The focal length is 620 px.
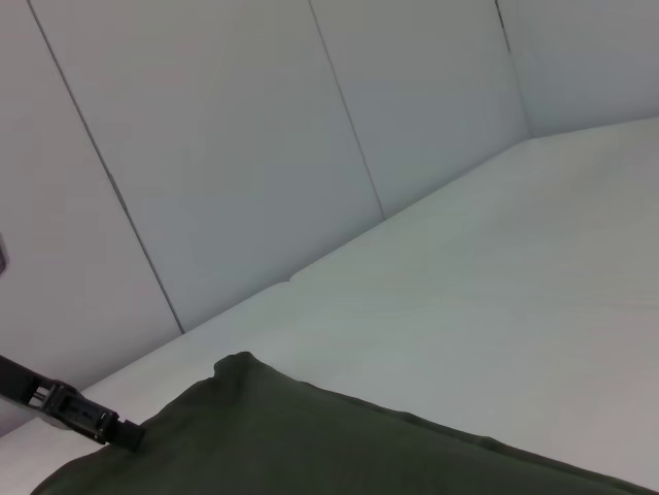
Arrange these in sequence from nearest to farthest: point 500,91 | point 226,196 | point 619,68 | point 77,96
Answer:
1. point 77,96
2. point 226,196
3. point 619,68
4. point 500,91

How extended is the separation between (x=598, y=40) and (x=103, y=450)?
0.92 meters

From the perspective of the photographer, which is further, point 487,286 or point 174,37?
point 174,37

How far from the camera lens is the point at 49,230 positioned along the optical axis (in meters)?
0.75

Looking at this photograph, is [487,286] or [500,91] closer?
[487,286]

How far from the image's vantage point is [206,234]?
2.819 feet

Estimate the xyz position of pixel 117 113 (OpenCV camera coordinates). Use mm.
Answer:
(-270, -169, 781)

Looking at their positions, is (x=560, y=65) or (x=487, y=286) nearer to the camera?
(x=487, y=286)

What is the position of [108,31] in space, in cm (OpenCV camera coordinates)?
(-27.7, -26.7, 76.8)

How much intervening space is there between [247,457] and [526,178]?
648mm

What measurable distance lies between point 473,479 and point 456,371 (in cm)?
12.7

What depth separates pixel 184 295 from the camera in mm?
847

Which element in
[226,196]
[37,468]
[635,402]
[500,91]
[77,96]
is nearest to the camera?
[635,402]

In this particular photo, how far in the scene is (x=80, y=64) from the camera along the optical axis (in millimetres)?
752

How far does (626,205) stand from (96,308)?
63.4 cm

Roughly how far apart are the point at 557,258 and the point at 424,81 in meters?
0.54

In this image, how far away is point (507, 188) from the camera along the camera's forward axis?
3.082ft

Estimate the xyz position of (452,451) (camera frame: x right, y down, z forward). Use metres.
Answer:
(0.072, 0.123, 0.385)

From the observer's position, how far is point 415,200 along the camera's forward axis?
3.506 ft

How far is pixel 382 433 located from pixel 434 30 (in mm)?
813

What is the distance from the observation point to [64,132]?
2.451 feet

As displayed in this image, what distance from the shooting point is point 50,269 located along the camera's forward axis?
2.467 ft

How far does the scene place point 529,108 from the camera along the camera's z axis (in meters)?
1.16
